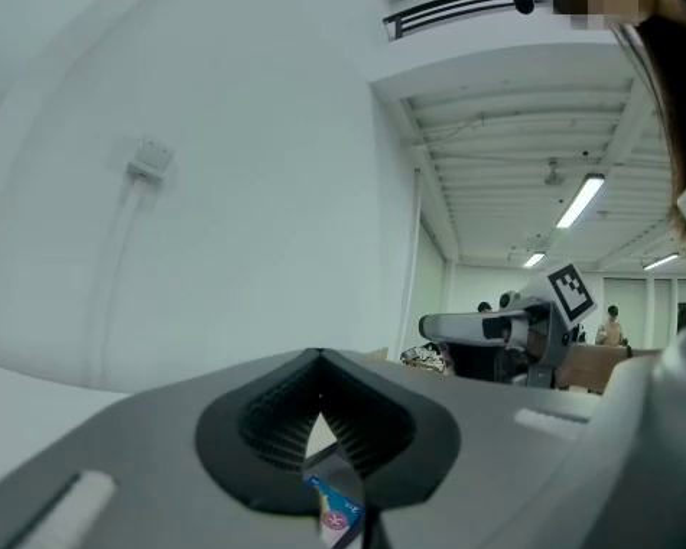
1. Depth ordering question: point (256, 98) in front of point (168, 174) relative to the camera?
no
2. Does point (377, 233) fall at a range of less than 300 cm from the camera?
yes
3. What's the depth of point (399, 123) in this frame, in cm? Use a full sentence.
From the lens, point (399, 123) is about 156 cm away.
